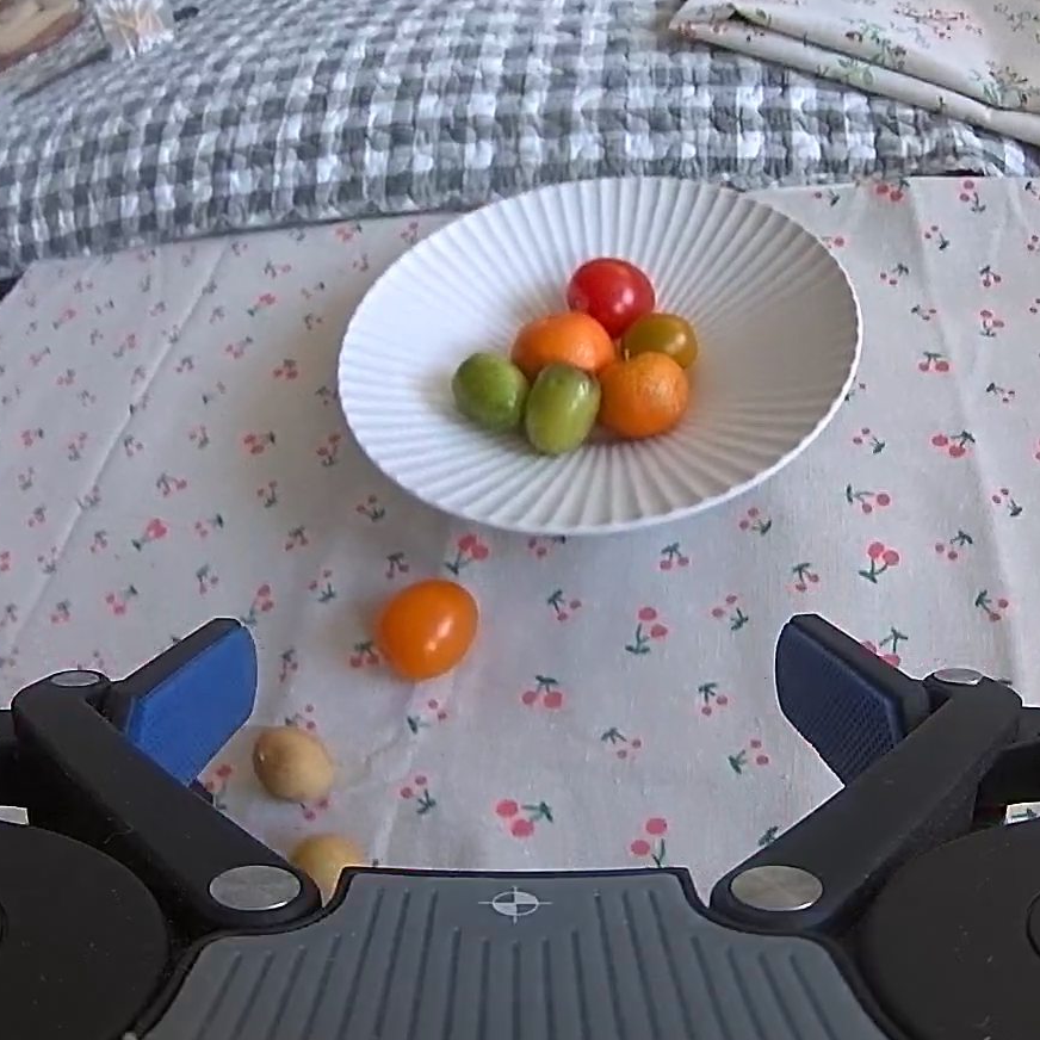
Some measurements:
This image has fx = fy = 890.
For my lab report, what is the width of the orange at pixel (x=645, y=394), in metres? 0.033 metres.
